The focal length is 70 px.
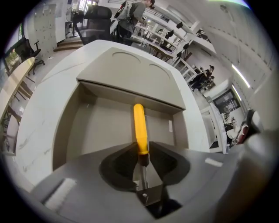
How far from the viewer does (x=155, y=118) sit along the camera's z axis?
153 millimetres

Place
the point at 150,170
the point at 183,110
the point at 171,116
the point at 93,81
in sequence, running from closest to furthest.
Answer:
the point at 93,81 → the point at 150,170 → the point at 183,110 → the point at 171,116

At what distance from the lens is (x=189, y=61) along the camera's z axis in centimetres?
332.2

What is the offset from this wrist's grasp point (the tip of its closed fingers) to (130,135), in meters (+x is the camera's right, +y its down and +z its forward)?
(-0.027, -0.006, 0.005)

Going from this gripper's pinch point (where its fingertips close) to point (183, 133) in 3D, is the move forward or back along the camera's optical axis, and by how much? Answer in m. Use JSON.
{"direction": "forward", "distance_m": 0.027}

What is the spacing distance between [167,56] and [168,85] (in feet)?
6.206

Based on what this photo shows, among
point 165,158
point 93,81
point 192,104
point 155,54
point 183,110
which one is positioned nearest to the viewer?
point 165,158

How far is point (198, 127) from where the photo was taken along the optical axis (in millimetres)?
240

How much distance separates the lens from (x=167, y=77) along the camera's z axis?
195 mm

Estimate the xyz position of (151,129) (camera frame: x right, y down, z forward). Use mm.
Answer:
(24, 42, 137)

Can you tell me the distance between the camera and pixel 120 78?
0.349 feet

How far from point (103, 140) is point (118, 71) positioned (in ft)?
0.415

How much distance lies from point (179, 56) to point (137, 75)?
9.956 feet

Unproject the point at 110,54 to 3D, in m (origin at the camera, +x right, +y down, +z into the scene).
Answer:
(-0.079, -0.145, 0.130)

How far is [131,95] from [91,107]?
0.252ft

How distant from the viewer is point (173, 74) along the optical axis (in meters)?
0.380

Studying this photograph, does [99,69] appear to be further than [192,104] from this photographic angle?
No

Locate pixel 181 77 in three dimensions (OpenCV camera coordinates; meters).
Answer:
(0.330, -0.272, 0.446)

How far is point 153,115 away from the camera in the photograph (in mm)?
153

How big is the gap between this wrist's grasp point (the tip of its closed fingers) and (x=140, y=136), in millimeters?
12

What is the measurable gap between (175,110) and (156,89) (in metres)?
0.076

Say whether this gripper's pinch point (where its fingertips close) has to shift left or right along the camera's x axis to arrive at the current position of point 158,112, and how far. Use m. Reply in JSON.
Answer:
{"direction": "right", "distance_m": 0.037}

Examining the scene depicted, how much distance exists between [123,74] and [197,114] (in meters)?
0.384

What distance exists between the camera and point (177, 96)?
158mm

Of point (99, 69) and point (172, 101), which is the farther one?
point (172, 101)

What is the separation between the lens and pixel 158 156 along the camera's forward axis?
75 mm

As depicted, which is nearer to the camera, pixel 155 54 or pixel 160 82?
pixel 160 82
